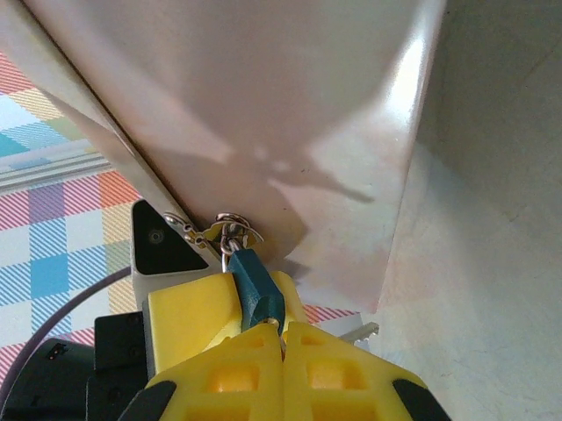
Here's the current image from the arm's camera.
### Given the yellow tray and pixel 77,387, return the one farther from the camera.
This photo doesn't show any yellow tray.

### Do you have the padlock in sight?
yes

